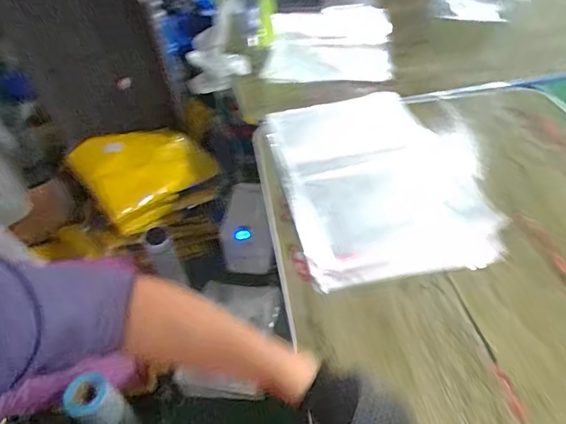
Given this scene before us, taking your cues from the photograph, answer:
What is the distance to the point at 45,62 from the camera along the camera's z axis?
40.20 inches

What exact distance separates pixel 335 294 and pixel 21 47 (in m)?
0.949

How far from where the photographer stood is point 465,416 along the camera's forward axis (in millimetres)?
430

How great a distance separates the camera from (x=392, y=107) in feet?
2.712

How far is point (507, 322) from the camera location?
50.4 centimetres

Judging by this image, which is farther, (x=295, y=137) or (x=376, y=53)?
(x=376, y=53)

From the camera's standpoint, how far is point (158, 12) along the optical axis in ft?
3.708

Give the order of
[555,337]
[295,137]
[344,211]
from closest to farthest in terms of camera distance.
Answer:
1. [555,337]
2. [344,211]
3. [295,137]

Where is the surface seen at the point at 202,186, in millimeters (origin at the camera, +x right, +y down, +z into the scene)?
(-193, -60, 1009)

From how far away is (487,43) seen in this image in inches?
37.77

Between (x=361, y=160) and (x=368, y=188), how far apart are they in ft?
0.229

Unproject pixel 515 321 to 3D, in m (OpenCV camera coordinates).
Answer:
(0.279, 0.132, 0.505)

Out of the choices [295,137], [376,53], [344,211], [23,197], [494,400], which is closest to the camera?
[494,400]

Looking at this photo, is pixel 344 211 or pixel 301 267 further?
pixel 344 211

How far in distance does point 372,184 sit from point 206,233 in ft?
1.915

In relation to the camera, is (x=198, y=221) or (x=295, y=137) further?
(x=198, y=221)

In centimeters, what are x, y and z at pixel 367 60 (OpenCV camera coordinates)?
(21.4, -38.4, 106.8)

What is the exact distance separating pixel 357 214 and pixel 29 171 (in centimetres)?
84.8

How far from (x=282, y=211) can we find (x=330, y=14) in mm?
796

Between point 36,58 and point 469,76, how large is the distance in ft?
3.349

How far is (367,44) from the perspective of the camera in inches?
41.47

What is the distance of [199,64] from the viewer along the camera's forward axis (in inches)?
36.72

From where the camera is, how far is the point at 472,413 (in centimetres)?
43.3
